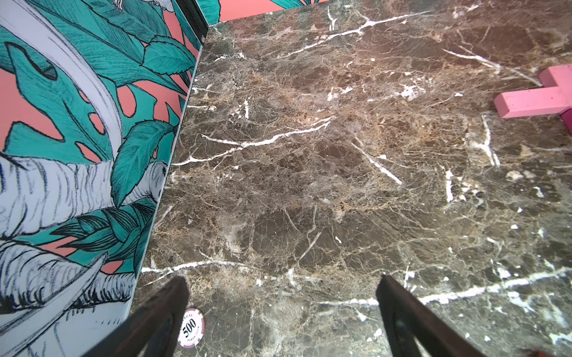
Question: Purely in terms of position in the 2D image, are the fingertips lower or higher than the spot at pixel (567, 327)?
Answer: The fingertips are higher in the 2D image.

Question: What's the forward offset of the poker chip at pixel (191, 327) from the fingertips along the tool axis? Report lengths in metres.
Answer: The poker chip at pixel (191, 327): 0.081 m.

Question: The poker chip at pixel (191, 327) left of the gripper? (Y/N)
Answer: Y

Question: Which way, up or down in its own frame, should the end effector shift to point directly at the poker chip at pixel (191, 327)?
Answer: Move the gripper down.

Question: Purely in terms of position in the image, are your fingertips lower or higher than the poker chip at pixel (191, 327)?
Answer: In the image, the fingertips appear higher than the poker chip at pixel (191, 327).

